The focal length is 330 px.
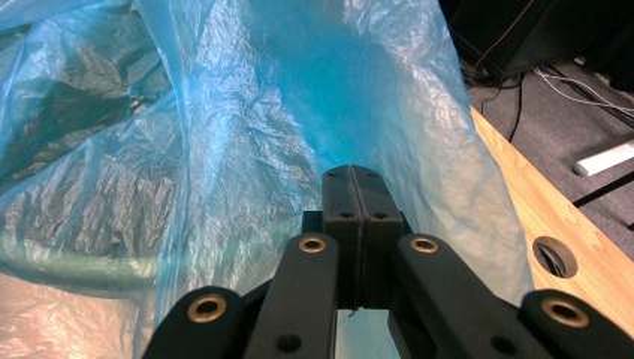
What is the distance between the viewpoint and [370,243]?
0.081 meters

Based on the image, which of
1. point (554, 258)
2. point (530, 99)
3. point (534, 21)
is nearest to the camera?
point (554, 258)

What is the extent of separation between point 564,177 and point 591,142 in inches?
12.51

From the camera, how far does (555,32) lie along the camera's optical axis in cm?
142.9

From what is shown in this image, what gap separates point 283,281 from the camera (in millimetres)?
62

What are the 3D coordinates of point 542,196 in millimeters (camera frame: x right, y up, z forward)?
(287, -22, 410)

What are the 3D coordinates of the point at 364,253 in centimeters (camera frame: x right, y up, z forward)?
(1.2, -1.9, 8.2)

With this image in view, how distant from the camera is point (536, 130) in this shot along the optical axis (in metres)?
1.439

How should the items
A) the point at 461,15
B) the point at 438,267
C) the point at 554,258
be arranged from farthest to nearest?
the point at 461,15, the point at 554,258, the point at 438,267

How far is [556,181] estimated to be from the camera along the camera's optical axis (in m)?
1.272

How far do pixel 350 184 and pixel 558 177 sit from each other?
1519 millimetres

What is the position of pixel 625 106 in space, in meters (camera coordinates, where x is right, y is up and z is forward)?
(1.532, 0.357, 1.601)

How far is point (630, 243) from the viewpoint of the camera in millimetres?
1139

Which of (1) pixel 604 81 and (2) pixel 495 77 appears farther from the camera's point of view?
(1) pixel 604 81

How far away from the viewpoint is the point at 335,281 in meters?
0.062

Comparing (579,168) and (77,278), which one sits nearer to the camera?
(77,278)

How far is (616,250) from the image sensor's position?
37.6cm

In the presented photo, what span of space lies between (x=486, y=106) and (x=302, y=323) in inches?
66.28

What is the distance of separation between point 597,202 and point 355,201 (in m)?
1.565

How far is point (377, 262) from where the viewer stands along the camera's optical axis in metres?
0.082

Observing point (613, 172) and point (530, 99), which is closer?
point (613, 172)
